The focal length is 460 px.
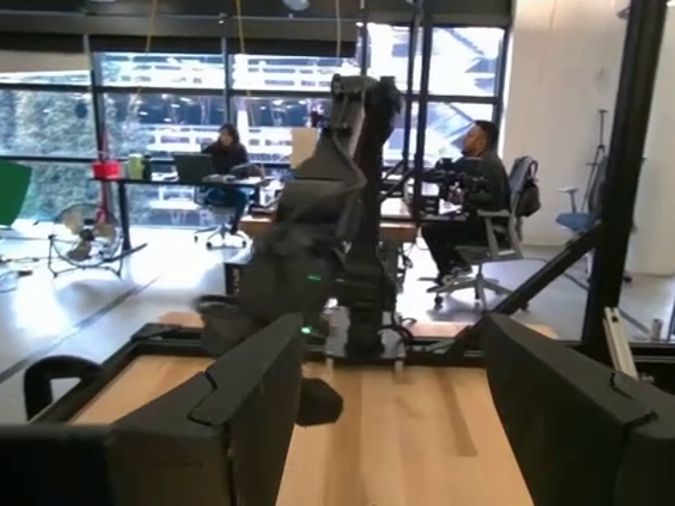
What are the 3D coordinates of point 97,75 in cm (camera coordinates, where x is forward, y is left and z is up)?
(448.9, 232.1, 172.5)

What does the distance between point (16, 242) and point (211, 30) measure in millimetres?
2598

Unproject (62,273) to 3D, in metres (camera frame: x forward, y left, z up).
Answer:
(3.888, 2.306, -0.172)

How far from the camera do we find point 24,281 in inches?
144.90

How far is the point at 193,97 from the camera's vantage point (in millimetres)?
4463

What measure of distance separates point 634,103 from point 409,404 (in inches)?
20.32

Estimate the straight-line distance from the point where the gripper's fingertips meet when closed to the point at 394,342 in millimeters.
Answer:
646

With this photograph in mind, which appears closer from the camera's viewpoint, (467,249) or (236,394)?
(236,394)

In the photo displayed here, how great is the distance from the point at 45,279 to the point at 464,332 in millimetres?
3984

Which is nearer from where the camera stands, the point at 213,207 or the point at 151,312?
the point at 151,312

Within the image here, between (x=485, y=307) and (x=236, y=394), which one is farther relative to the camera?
(x=485, y=307)

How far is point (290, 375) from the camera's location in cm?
9.1

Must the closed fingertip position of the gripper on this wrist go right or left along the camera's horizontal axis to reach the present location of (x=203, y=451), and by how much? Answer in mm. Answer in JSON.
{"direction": "left", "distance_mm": 30}

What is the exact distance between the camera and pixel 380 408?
0.604 metres

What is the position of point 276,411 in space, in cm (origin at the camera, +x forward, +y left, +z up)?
(8.3, 1.1, -2.9)

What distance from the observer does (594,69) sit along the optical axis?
373.2cm

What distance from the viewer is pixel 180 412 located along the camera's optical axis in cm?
6.1

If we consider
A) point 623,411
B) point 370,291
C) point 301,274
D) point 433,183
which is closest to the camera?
point 623,411

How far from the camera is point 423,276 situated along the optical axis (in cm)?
343.2

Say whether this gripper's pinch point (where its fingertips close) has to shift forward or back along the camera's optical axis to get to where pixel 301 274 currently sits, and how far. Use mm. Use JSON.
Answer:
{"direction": "forward", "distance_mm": 285}

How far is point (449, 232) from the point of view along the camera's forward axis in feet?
9.291

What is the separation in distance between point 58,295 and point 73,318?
0.537m

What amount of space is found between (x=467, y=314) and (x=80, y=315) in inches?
100.94

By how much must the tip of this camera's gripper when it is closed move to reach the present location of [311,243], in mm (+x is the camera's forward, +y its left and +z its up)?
(303, 37, 28)

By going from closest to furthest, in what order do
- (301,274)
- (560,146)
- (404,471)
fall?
(301,274) → (404,471) → (560,146)

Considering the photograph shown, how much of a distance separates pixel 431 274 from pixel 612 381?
3.422 metres

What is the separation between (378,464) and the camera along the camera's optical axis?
0.497 m
